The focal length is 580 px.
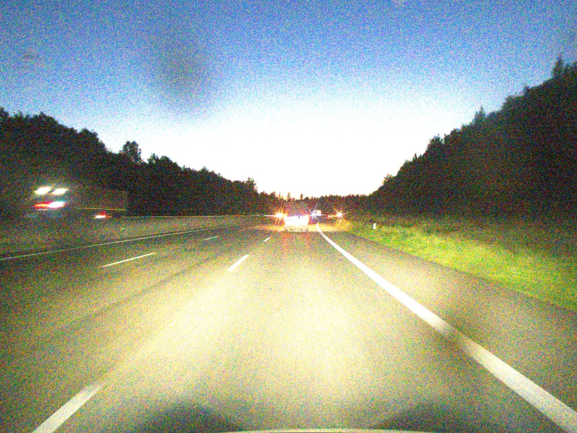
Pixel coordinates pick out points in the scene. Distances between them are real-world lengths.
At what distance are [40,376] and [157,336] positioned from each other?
1927 millimetres

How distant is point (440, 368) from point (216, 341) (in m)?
2.71

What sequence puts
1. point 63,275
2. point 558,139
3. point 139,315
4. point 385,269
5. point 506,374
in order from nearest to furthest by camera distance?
point 506,374, point 139,315, point 63,275, point 385,269, point 558,139

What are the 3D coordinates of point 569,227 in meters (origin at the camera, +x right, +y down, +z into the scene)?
(9.77, 0.38, 19.98)

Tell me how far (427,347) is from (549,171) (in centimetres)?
2639

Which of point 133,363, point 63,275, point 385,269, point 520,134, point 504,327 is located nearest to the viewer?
point 133,363

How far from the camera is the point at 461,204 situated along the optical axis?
35461 mm

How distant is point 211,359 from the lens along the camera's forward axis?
20.3ft

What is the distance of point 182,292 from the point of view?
11551 millimetres

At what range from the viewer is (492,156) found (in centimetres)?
4788

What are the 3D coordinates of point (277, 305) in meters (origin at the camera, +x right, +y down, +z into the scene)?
(-0.19, 1.45, 9.96)

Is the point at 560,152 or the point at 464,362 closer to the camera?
the point at 464,362

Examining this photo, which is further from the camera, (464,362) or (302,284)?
(302,284)

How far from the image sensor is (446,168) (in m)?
60.0

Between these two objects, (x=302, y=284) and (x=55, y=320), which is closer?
(x=55, y=320)

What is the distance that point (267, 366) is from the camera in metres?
5.89

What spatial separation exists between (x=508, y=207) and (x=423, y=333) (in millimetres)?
22518

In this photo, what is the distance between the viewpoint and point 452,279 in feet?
47.4

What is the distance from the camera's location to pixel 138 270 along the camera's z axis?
15.6 m

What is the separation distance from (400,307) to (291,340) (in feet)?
10.6

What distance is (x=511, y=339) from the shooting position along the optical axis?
24.0 ft

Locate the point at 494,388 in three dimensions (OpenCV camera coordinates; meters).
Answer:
(1.89, 1.50, 5.30)

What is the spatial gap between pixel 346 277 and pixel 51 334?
8.42 meters
